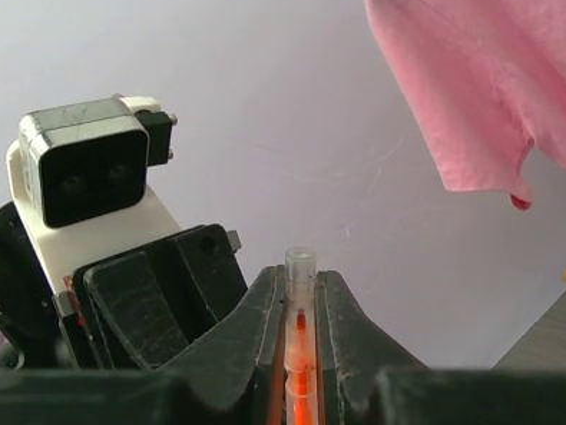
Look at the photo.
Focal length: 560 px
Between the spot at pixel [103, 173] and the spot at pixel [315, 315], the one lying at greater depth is the spot at pixel [103, 173].
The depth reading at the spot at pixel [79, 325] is 0.22 meters.
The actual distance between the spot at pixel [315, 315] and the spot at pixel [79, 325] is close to 0.14 meters.
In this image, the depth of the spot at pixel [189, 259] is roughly 0.22 meters.
